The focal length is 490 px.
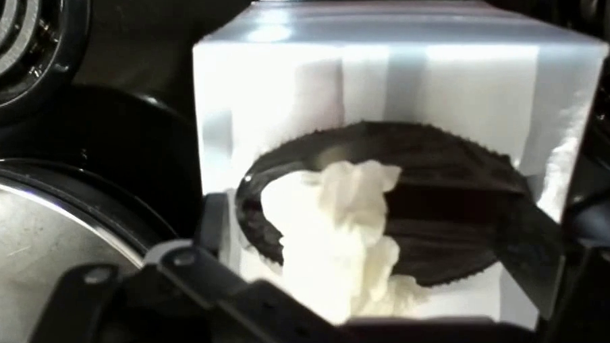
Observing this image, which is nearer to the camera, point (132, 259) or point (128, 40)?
point (132, 259)

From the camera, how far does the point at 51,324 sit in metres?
0.090

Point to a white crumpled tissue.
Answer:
(323, 238)

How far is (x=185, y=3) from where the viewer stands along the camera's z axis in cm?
27.4

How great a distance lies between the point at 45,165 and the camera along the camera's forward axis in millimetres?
311

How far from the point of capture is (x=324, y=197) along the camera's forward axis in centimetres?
14.5

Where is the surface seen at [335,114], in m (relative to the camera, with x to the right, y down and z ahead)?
(0.009, -0.017, 0.149)

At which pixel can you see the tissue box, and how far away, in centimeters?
(270, 83), 14.5 centimeters

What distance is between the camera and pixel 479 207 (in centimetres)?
15.7

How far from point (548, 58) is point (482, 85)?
0.018 m

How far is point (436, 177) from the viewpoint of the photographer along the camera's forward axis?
0.499 feet

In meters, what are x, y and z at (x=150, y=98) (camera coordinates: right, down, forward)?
(-0.096, -0.045, 0.299)

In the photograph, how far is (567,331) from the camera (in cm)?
8.8

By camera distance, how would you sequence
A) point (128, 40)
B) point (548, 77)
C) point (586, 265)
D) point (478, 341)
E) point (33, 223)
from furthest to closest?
point (33, 223) > point (128, 40) > point (548, 77) > point (586, 265) > point (478, 341)

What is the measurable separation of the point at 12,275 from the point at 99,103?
142 mm

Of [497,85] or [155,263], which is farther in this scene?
[497,85]

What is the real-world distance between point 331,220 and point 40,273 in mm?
272

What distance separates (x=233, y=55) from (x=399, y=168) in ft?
0.194

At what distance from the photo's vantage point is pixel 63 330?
0.088m
